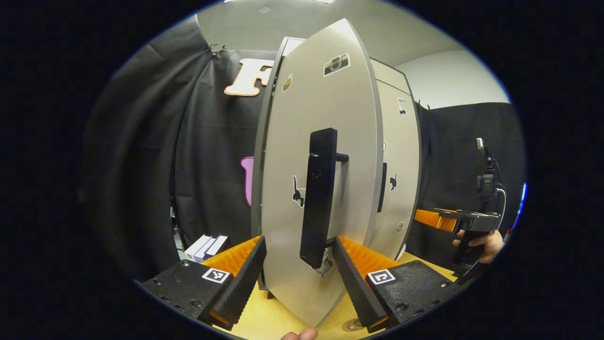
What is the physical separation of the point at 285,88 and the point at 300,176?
0.693 ft

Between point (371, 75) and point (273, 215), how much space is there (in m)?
0.277

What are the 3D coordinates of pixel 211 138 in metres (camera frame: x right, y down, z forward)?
(-0.399, -0.173, 0.577)

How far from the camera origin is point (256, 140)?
0.300 meters

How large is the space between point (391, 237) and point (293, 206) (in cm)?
40.2

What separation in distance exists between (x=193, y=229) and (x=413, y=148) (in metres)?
0.966

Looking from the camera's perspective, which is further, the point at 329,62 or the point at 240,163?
the point at 240,163

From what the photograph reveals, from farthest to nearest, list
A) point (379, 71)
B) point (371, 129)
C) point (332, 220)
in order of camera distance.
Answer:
point (379, 71) > point (332, 220) > point (371, 129)

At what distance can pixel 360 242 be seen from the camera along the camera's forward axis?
0.118 metres

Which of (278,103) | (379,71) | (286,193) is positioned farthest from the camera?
(379,71)

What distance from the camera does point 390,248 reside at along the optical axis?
393 mm

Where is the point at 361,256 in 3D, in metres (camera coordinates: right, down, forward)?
(0.049, 0.076, 0.096)

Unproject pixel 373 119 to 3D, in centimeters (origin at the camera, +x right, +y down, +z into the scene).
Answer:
(6.5, -5.4, 11.7)

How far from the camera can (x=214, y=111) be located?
0.567 metres

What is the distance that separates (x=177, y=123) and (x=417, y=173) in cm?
94.8

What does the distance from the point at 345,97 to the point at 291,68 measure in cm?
20.6

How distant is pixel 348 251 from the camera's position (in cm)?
11.0

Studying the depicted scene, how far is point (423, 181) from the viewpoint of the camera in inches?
42.87

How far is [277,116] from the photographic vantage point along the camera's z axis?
0.890ft

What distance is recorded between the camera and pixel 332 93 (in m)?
0.159

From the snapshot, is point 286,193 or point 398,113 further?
point 398,113

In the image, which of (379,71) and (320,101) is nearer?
(320,101)

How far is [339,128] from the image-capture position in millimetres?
151
